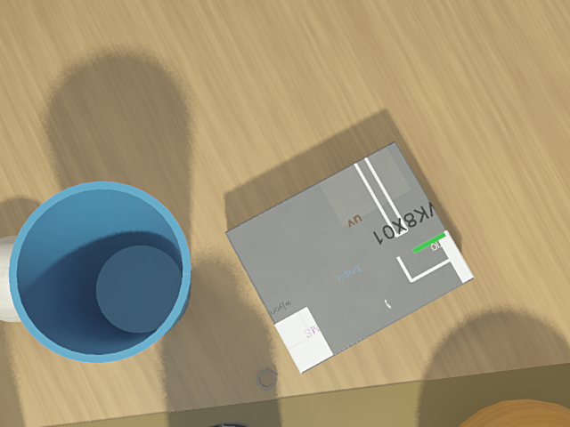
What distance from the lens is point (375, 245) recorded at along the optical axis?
407 mm

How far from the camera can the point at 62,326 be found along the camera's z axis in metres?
0.361

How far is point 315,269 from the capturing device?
0.406m

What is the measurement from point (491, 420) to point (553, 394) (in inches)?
2.68

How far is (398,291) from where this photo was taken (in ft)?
1.326

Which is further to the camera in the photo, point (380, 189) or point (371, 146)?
point (371, 146)

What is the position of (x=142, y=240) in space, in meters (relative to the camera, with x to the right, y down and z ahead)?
(-0.067, 0.013, 0.422)

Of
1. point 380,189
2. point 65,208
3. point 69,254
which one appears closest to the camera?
point 65,208

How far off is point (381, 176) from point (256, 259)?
0.227ft

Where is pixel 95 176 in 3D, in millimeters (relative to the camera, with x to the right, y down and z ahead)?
(-93, -18, 441)

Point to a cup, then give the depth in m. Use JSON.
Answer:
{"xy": [100, 272], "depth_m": 0.430}

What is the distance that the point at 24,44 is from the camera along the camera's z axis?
1.483ft

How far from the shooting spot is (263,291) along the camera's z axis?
40.4 cm

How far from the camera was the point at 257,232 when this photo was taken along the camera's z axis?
0.408 m

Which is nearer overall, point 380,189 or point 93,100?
point 380,189

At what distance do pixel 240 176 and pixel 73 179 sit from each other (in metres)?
0.082

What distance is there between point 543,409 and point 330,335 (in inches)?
3.75

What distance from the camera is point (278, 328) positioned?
40.2cm
